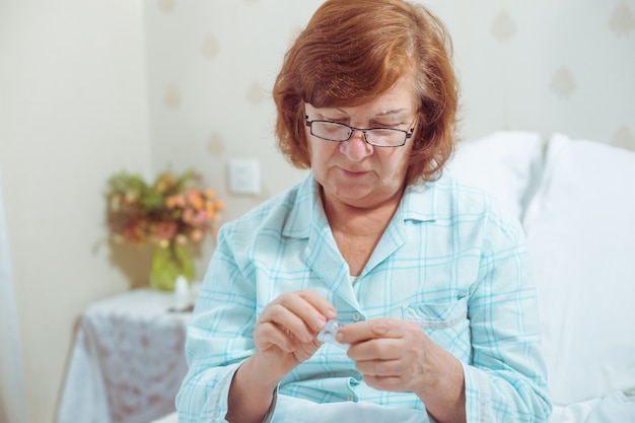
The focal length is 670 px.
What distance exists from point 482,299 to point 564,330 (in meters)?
0.38

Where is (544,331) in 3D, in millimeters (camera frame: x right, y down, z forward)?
(467, 247, 1380)

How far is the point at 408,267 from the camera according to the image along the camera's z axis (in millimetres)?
1101

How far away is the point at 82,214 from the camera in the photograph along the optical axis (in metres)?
2.13

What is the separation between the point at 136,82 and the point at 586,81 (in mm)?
1446

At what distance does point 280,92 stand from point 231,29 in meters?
1.10

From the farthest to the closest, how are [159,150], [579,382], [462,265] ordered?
[159,150], [579,382], [462,265]

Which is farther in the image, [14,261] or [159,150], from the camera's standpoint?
[159,150]

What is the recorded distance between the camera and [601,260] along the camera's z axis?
4.62 ft

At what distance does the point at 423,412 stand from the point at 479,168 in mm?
748

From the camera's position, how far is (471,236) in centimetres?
110

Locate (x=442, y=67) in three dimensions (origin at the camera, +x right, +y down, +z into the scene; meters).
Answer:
(0.20, -0.23, 1.09)

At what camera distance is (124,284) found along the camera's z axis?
2.35 metres

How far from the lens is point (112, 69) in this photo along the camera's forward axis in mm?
2205

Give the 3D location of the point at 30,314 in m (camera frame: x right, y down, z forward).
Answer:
(-0.84, 0.30, 1.97)

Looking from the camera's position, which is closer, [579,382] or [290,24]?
[579,382]

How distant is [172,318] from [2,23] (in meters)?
0.95

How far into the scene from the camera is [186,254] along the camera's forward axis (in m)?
2.26

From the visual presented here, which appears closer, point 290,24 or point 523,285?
point 523,285

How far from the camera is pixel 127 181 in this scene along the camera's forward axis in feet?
7.23

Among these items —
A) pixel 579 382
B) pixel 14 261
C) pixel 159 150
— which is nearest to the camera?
pixel 579 382

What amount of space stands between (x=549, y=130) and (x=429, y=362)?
1028 millimetres

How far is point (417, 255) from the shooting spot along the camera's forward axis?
3.64ft
